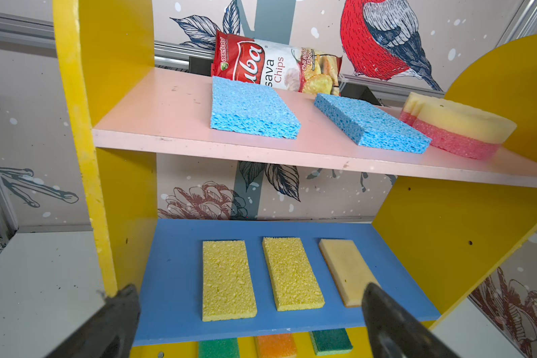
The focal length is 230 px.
Query: If y coordinates were measured upward from the bottom edge of the photo, which of the green sponge at pixel (x=218, y=351) or the pale yellow sponge at pixel (x=229, y=296) would have the larger y?
Result: The pale yellow sponge
Query: Consider two claims. First: the pale yellow sponge at pixel (x=229, y=296) is farther from the lens than the blue sponge at pixel (x=249, y=108). Second: the blue sponge at pixel (x=249, y=108) is farther from the lens than the pale yellow sponge at pixel (x=229, y=296). Which one is correct, the second claim or the first claim?
Result: The first claim
